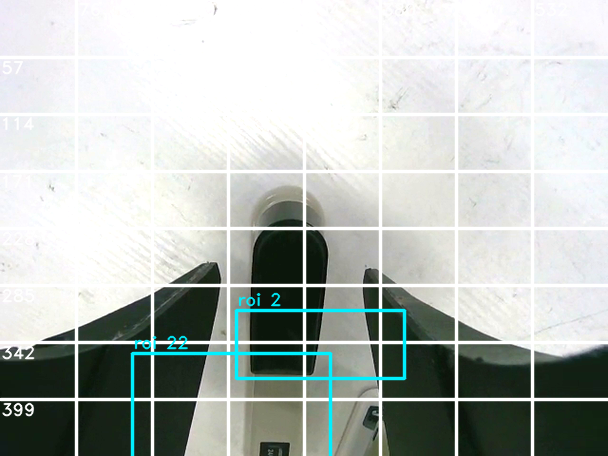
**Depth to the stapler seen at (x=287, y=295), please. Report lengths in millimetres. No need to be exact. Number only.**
137

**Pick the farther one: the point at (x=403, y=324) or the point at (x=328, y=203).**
point at (x=328, y=203)

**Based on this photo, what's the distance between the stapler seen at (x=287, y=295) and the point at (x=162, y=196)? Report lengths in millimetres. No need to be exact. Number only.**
89

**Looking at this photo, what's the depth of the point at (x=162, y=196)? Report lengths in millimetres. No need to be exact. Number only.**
183

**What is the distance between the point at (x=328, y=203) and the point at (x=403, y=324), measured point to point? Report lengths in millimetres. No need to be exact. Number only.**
108

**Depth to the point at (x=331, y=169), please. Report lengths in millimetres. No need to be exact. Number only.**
188

